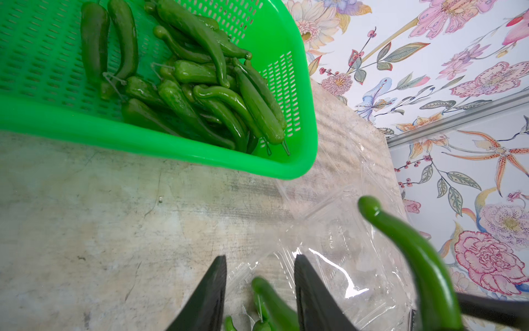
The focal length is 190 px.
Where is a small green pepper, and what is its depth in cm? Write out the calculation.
Location: (270, 128)
Endpoints: (236, 75), (280, 143)
Size in the image = √((280 - 236)² + (143 - 75)²) = 81 px
Actual size ≈ 8.8 cm
Distance from the camera = focal length × actual size / size in the image = 190 × 8.8 / 81 = 20.6 cm
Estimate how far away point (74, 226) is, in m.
0.150
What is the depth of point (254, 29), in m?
0.290
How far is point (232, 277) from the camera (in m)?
0.219
